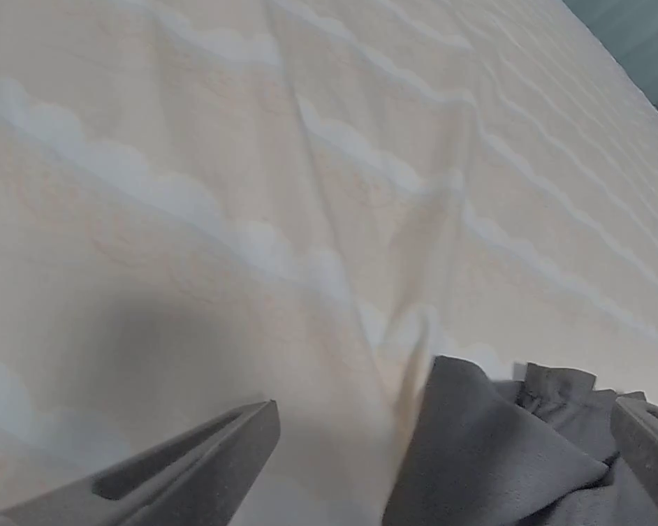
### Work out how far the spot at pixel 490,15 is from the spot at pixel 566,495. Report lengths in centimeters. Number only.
46

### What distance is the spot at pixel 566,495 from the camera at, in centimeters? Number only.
12

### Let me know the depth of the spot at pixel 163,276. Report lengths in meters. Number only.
0.11

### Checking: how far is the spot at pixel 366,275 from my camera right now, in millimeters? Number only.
143

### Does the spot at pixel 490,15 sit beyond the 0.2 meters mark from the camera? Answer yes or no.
yes

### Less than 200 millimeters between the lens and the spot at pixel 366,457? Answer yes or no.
yes

